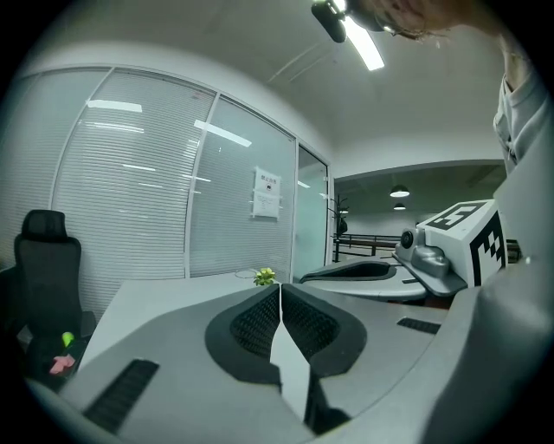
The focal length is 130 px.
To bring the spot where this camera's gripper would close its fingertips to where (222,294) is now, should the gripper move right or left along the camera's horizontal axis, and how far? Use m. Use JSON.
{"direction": "left", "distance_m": 0.320}

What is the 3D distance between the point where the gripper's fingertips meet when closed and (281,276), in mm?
1407

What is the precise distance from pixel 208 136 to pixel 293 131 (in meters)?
1.133

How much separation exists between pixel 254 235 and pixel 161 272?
791 millimetres

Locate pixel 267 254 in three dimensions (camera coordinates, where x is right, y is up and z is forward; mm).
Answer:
(-106, -326, 1267)

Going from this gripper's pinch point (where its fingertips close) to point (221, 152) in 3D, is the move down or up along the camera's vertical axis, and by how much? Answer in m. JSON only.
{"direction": "up", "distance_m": 0.623}

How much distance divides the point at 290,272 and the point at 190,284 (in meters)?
1.067

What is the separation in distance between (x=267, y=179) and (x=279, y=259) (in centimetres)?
84.8

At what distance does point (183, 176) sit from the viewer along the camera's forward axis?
774mm

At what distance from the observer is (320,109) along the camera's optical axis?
2.070m

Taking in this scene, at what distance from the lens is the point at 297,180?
1539 mm

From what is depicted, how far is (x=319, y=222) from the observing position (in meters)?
1.999

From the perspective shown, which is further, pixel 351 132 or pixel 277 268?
pixel 351 132

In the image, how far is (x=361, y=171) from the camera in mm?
1908

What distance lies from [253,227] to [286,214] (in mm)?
439

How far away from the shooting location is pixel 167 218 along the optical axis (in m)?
0.712

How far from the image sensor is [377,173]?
176.0 cm

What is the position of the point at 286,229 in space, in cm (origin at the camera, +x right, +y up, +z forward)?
(10.3, -8.7, 144.9)

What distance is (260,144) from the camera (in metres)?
1.201

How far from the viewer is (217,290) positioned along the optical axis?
687 millimetres

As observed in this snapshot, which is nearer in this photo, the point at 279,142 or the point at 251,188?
the point at 251,188

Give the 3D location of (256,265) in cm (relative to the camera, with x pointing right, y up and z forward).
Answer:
(-19.8, -41.5, 118.3)

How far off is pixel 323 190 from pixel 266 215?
1.297m

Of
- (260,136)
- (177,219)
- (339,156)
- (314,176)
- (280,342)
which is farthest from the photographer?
(339,156)

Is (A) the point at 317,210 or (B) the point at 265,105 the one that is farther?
(A) the point at 317,210

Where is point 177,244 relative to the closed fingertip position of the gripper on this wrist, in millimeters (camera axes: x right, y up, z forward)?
(-687, -100, 647)

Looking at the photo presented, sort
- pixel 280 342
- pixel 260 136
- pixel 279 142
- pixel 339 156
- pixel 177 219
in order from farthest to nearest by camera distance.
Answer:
pixel 339 156
pixel 279 142
pixel 260 136
pixel 177 219
pixel 280 342
